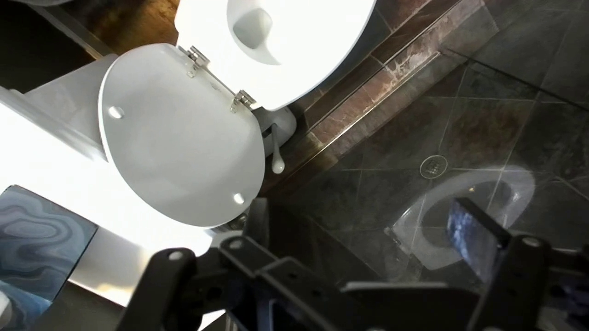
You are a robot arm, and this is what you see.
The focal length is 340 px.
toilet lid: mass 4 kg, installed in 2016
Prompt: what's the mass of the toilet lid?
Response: the toilet lid's mass is 4 kg.

Prompt: The spot at (37, 239) or the spot at pixel (531, 292), farther from camera?
Response: spot at (37, 239)

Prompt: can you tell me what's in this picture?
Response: a gripper's view of a bathroom with a white toilet, its lid up, next to a dark tiled floor with a small round drain.

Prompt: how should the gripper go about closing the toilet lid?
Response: hold it near the edge away from the hinges and lower it slowly so it doesn't slam.

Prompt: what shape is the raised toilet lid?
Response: a rounded oval

